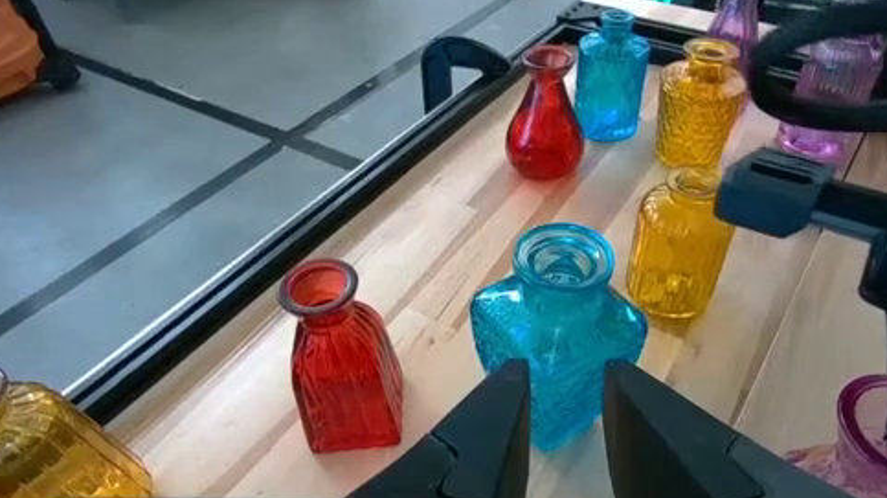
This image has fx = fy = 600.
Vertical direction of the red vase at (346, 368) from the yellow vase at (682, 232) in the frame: down
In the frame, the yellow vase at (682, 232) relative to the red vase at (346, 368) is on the right.
